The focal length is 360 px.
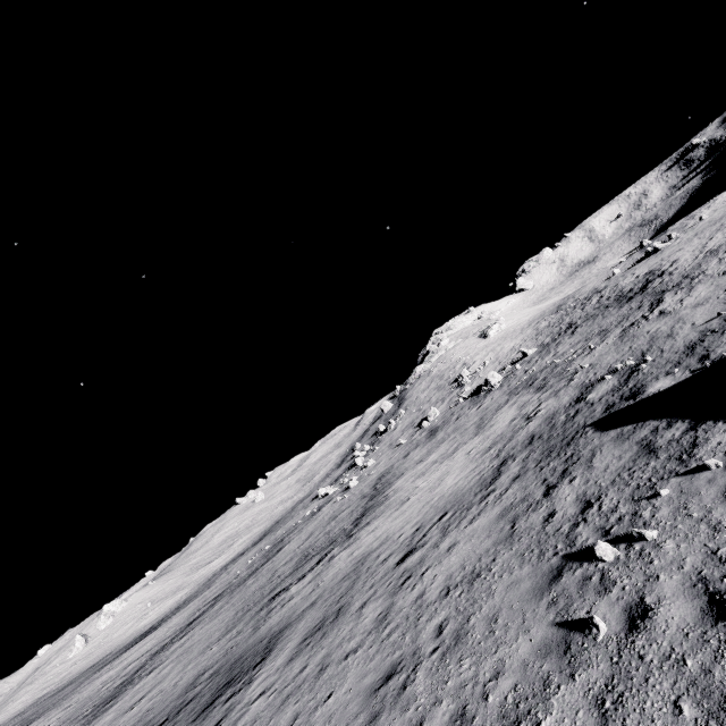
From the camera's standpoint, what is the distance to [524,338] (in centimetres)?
5606

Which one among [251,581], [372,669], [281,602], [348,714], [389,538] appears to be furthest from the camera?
[251,581]

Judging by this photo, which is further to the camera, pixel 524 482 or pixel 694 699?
pixel 524 482

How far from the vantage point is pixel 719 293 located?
56.7ft

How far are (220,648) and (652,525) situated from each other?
1947 centimetres

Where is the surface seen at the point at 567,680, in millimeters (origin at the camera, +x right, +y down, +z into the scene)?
(2900, 4490, 5141)

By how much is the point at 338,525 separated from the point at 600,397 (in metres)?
18.9

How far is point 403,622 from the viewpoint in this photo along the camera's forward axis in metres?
9.27

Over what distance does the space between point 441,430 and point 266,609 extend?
22.3 metres

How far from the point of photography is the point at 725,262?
20891mm

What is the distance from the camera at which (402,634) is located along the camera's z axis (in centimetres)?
880

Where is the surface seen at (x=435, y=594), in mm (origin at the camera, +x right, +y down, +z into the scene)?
(1882, 6061, 9484)

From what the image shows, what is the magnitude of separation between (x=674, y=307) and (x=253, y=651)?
26.3 m

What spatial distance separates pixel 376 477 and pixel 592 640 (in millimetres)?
31839

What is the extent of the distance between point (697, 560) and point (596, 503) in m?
3.15

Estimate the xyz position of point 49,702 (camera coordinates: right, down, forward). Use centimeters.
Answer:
(-3178, 3442, 3678)

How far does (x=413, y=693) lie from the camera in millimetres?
6809

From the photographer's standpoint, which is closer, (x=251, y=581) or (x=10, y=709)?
(x=251, y=581)

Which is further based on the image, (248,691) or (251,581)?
(251,581)

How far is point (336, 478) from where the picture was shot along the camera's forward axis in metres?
65.1

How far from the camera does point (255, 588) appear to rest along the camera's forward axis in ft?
81.8

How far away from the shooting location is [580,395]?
17.8 meters

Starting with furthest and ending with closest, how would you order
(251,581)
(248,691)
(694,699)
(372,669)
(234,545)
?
(234,545), (251,581), (248,691), (372,669), (694,699)
